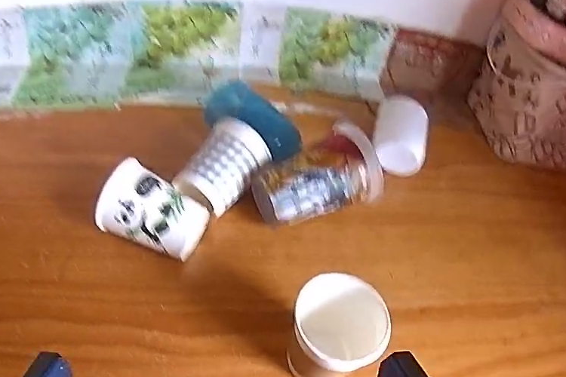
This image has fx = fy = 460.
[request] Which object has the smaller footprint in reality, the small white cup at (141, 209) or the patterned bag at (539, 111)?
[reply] The small white cup
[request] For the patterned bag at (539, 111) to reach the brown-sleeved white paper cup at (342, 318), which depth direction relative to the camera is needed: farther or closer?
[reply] Closer
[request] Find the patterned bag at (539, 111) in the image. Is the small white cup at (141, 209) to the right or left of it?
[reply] Left
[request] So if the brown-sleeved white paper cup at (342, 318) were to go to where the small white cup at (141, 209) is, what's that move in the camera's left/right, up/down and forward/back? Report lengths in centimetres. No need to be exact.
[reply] 16 centimeters to the left; 8 centimeters up; 6 centimeters forward
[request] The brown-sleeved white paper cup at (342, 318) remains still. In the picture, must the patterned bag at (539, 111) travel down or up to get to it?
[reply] Down
